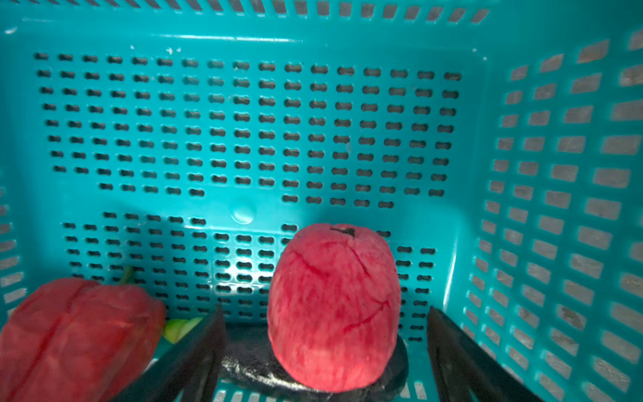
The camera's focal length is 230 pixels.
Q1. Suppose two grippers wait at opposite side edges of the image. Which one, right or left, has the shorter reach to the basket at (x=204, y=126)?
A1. left

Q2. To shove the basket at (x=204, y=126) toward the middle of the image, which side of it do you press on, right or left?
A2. left

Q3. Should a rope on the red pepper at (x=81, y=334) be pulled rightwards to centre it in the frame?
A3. yes

